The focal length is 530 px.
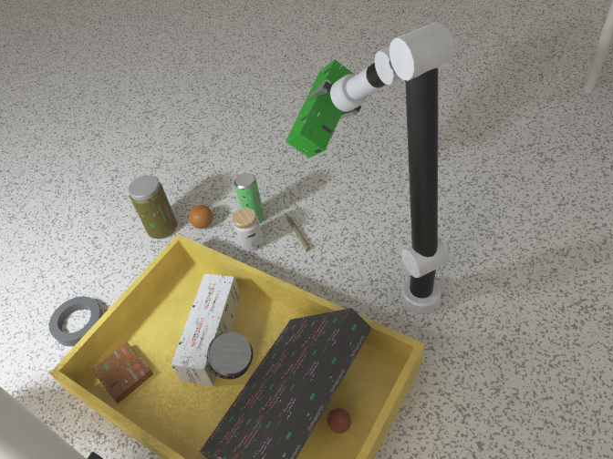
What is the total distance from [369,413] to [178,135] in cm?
100.8

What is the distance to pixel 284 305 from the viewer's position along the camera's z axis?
1154 mm

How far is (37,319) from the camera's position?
1.19 meters

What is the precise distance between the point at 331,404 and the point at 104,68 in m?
1.50

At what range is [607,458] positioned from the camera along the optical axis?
0.91 meters

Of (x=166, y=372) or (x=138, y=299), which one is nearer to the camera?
(x=166, y=372)

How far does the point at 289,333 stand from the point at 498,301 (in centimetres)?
43.6

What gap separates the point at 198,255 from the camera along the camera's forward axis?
1.21 m

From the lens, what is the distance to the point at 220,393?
103.2 cm

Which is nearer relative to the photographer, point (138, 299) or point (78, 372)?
point (78, 372)

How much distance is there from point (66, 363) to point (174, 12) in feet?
5.24

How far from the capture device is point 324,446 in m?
0.95

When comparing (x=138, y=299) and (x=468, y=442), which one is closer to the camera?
(x=468, y=442)

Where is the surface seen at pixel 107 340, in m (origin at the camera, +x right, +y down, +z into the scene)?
(-0.423, 0.236, 1.109)

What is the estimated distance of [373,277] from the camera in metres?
1.19

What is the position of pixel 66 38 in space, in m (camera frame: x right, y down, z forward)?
(-0.966, -0.768, 2.089)

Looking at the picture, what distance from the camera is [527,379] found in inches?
39.54
